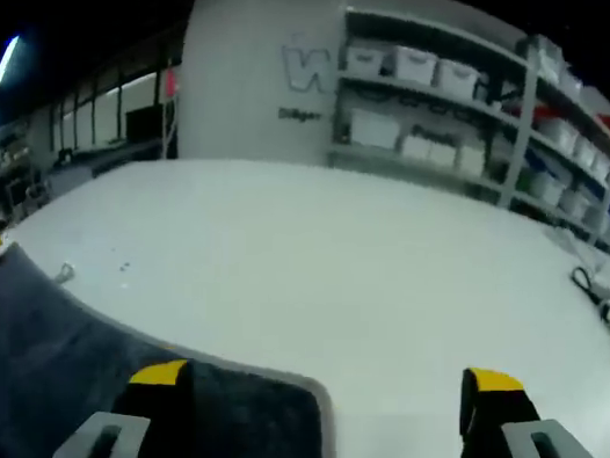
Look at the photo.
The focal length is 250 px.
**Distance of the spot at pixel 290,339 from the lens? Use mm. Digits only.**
174

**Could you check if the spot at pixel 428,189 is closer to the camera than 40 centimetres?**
no

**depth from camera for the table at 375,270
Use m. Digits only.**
0.263

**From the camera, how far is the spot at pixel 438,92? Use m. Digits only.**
1.322

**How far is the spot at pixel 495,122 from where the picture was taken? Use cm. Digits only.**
174.8

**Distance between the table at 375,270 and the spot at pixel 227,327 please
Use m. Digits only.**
0.168

